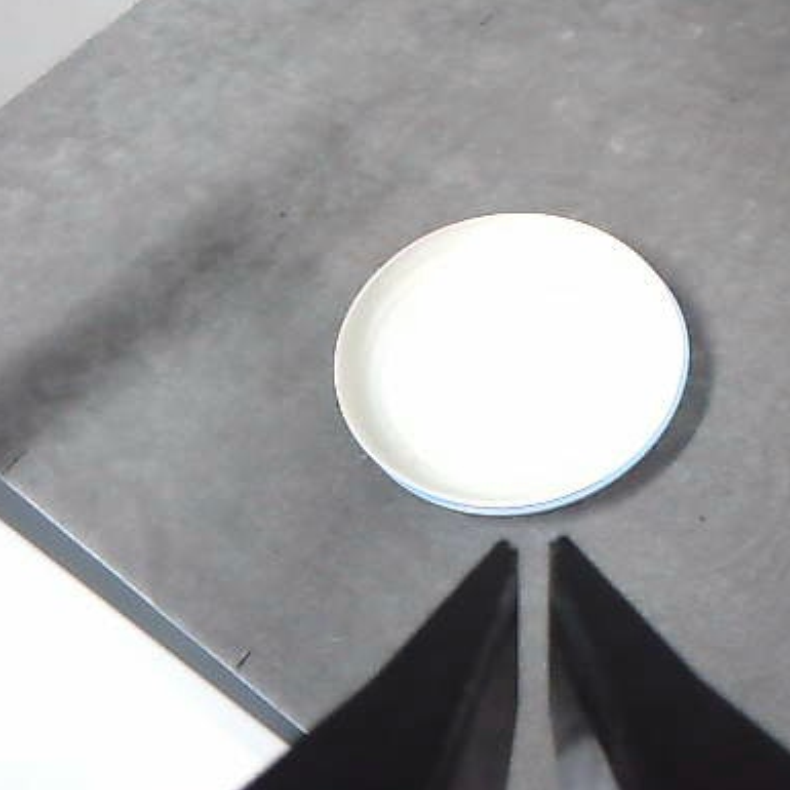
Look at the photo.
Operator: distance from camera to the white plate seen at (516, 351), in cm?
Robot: 55 cm.
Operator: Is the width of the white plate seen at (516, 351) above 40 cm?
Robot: No.
